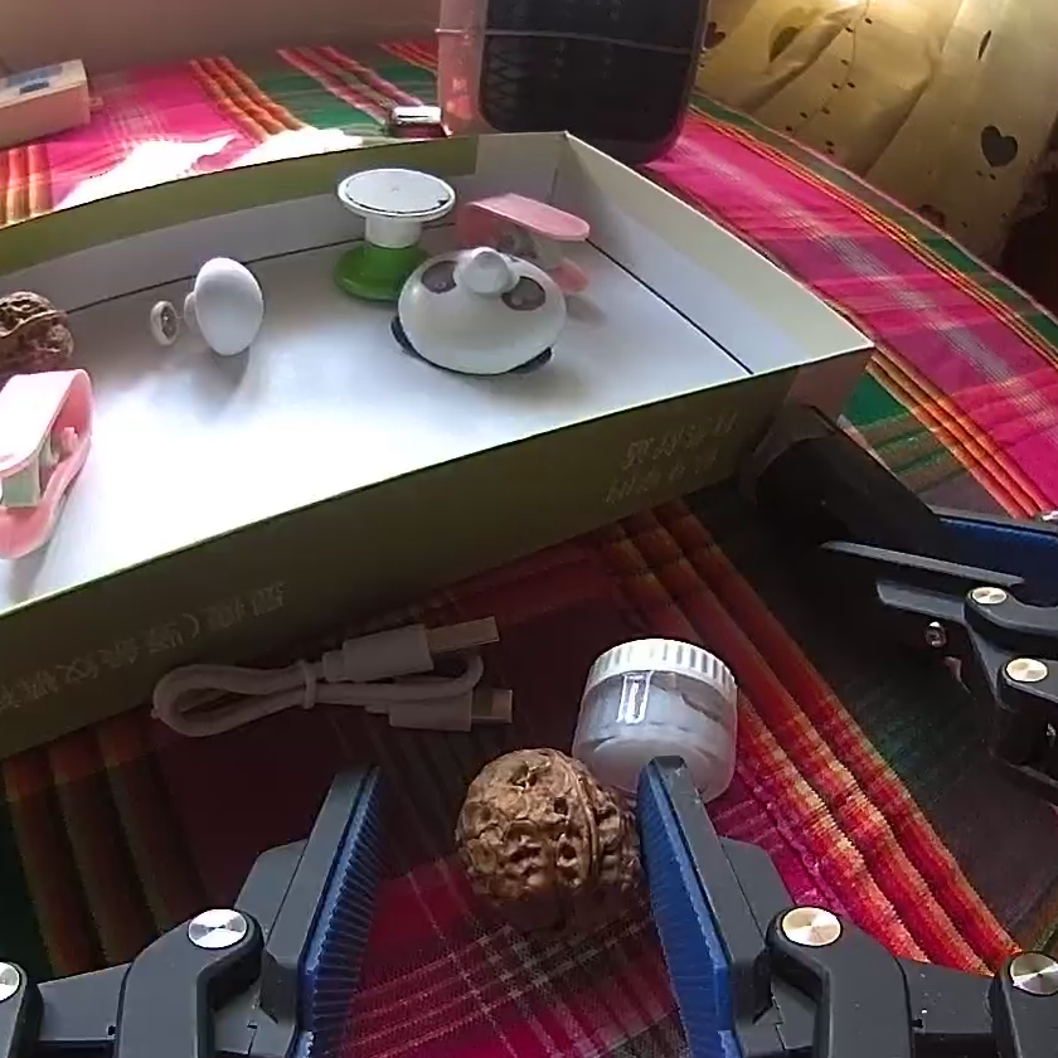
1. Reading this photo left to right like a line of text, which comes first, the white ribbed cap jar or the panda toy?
the panda toy
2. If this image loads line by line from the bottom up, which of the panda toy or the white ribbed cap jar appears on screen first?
the white ribbed cap jar
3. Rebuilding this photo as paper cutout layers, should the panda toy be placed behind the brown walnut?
yes
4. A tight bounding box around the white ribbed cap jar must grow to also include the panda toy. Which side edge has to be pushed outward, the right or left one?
left
